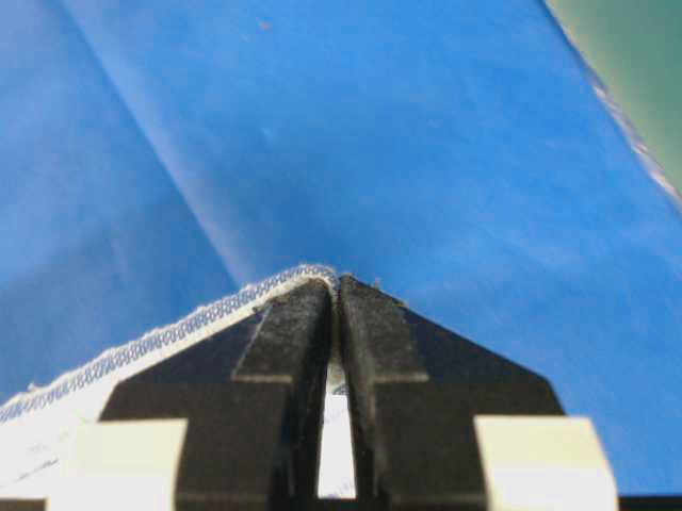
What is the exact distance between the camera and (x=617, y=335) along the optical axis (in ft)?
0.870

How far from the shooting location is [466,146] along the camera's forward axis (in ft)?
0.907

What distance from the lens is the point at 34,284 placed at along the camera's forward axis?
0.254 m

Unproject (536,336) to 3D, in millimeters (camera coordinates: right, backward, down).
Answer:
(76, -263, 27)

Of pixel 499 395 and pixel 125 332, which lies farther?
pixel 125 332

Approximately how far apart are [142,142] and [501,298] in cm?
15.1

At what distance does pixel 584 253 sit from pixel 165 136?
6.67 inches

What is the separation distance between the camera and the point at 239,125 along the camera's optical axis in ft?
0.891

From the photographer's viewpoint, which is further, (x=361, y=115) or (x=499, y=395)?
(x=361, y=115)

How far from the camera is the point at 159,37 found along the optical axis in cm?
27.6

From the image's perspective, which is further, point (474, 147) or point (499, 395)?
point (474, 147)

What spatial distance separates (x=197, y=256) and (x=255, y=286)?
0.025 m

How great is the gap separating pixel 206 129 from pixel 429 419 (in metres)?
0.214

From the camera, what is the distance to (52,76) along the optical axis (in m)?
0.270

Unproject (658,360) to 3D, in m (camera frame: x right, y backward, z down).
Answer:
(0.123, -0.264, 0.036)

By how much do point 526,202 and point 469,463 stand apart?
0.707 ft

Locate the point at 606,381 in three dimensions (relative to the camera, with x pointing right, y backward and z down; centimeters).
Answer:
(10.2, -26.1, 4.4)

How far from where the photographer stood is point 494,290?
0.266m

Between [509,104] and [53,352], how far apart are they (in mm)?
200

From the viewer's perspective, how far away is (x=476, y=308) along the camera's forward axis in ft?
0.865

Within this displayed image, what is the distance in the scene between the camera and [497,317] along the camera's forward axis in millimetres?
264
